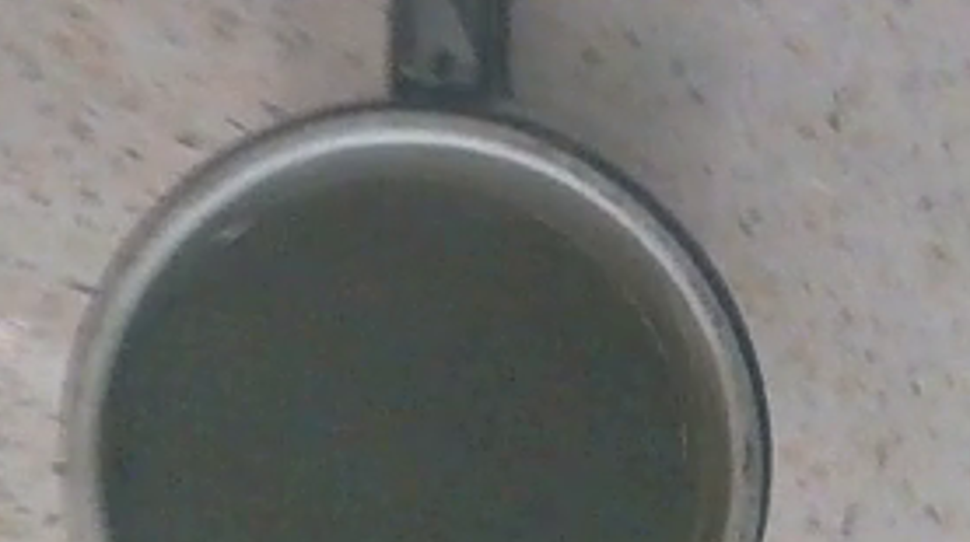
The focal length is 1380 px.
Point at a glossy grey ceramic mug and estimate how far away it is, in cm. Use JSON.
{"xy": [425, 445], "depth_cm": 14.7}
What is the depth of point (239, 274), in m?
0.15
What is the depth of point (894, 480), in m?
0.25
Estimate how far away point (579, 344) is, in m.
0.14
